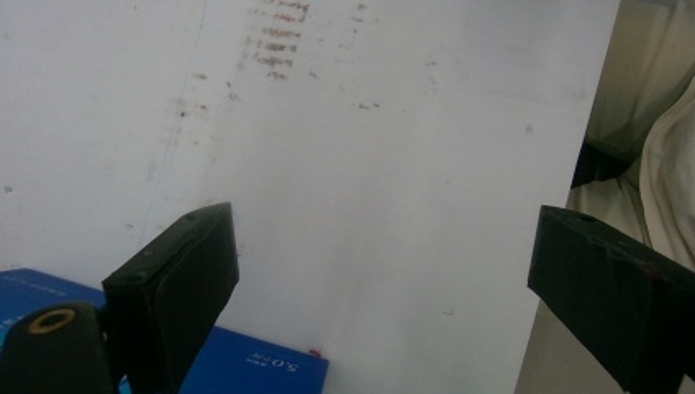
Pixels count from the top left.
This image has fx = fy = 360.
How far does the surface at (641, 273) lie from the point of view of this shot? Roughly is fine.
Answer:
6 centimetres
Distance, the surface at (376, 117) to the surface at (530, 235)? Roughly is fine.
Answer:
14 centimetres
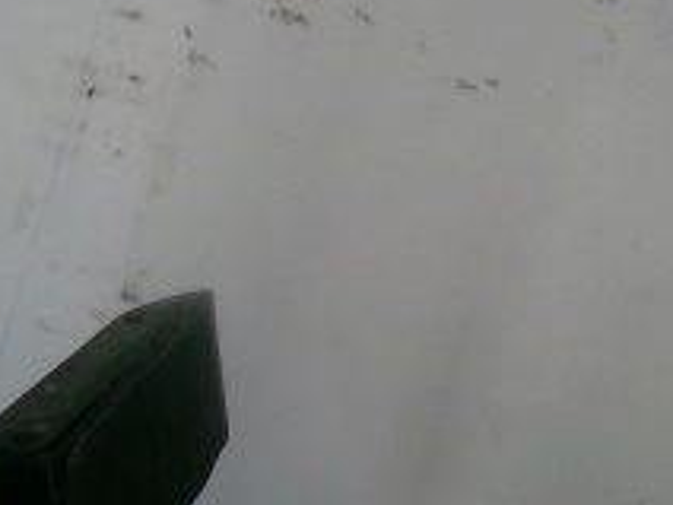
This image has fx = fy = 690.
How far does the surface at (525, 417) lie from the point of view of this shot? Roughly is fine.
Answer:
24 centimetres
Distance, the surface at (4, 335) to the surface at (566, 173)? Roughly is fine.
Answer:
22 centimetres
